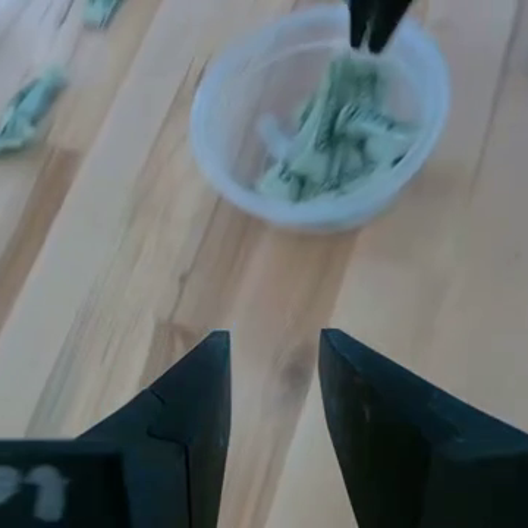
1. Does the hand's line of travel pass the translucent plastic cup at column 264, row 74 at a distance of 40mm or less?
No
2. Please estimate how far the translucent plastic cup at column 264, row 74 lies ahead of the gripper tips along its pointing axis. (Unit: millimeters) Tell me briefly.
155mm or so.
